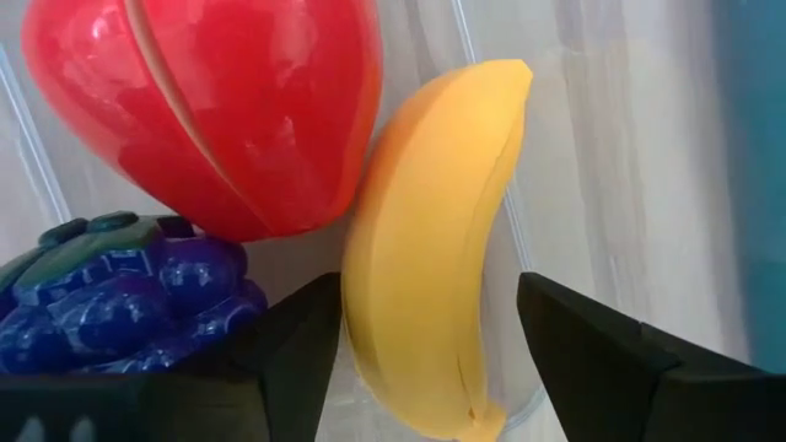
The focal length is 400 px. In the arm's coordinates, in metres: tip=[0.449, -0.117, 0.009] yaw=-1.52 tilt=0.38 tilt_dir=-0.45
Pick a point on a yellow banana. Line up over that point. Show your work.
Yellow banana: at (430, 270)
Where the gripper would land: (432, 293)
Offset right in the image: about -0.007 m
Offset up in the image: about 0.009 m
Image right, in the arm's axes = (cos(yaw), sin(yaw)) = (cos(-1.52), sin(-1.52)) = (0.051, -0.999)
Image up, in the arm's axes = (-sin(yaw), cos(yaw)) = (0.999, 0.051)
Move = offset right * image right + offset up * image up = -0.007 * (0.051, -0.999) + 0.009 * (0.999, 0.051) = (0.009, 0.007) m
Goal = tip + move = (0.449, -0.117) + (0.009, 0.007) = (0.458, -0.110) m
Length of the move = sqrt(0.009^2 + 0.007^2) = 0.011 m
Already lined up (within 0.02 m)? 0.011 < 0.02, so yes
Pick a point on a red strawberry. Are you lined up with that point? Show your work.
Red strawberry: at (210, 112)
Where the gripper would land: (432, 293)
Offset right in the image: about -0.047 m
Offset up in the image: about 0.037 m
Image right, in the arm's axes = (cos(yaw), sin(yaw)) = (cos(-1.52), sin(-1.52)) = (0.051, -0.999)
Image up, in the arm's axes = (-sin(yaw), cos(yaw)) = (0.999, 0.051)
Move = offset right * image right + offset up * image up = -0.047 * (0.051, -0.999) + 0.037 * (0.999, 0.051) = (0.035, 0.049) m
Goal = tip + move = (0.449, -0.117) + (0.035, 0.049) = (0.484, -0.068) m
Length of the move = sqrt(0.035^2 + 0.049^2) = 0.060 m
Lined up (within 0.02 m)? 0.060 >= 0.02, so no
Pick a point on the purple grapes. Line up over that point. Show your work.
Purple grapes: at (124, 301)
Where the gripper would land: (432, 293)
Offset right in the image: about -0.062 m
Offset up in the image: about 0.007 m (measured in the arm's xy plane; from this camera angle, the point appears below the landing spot)
Image right, in the arm's axes = (cos(yaw), sin(yaw)) = (cos(-1.52), sin(-1.52)) = (0.051, -0.999)
Image up, in the arm's axes = (-sin(yaw), cos(yaw)) = (0.999, 0.051)
Move = offset right * image right + offset up * image up = -0.062 * (0.051, -0.999) + 0.007 * (0.999, 0.051) = (0.004, 0.062) m
Goal = tip + move = (0.449, -0.117) + (0.004, 0.062) = (0.453, -0.055) m
Length of the move = sqrt(0.004^2 + 0.062^2) = 0.062 m
Already lined up (within 0.02 m)? 0.062 >= 0.02, so no
